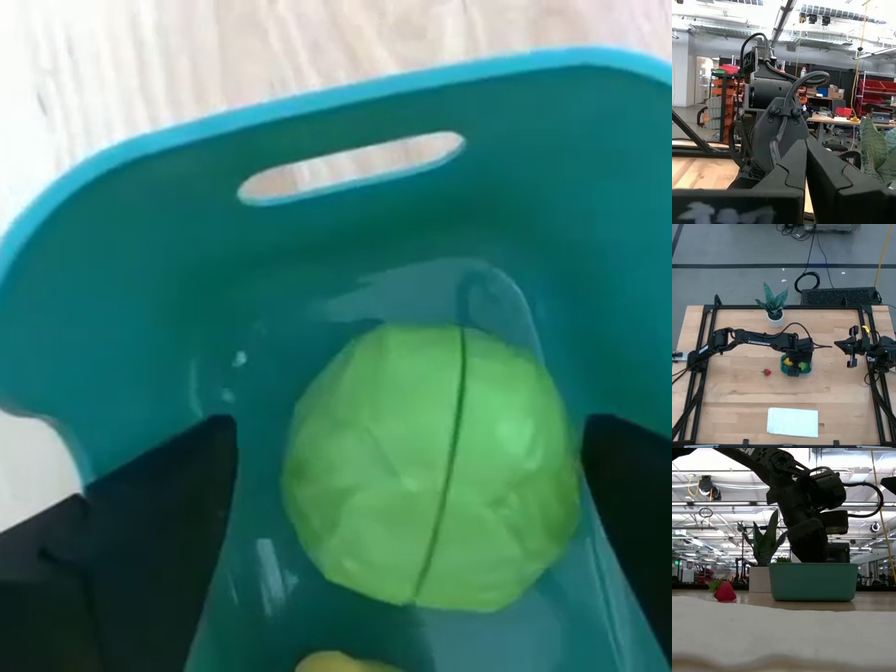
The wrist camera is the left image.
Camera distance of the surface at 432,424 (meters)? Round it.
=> about 0.09 meters
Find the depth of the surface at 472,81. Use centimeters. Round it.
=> about 6 centimeters
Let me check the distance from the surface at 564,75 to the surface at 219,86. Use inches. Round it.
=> about 3 inches
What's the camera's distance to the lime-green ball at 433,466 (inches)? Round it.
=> about 3 inches
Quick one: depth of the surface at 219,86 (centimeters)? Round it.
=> about 13 centimeters
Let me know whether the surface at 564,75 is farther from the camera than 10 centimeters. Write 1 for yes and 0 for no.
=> 0
